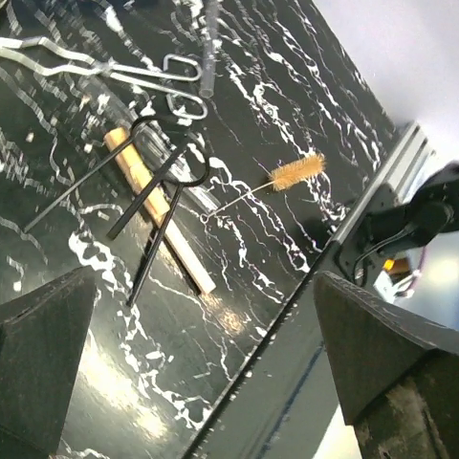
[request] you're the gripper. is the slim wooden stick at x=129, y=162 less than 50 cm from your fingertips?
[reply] yes
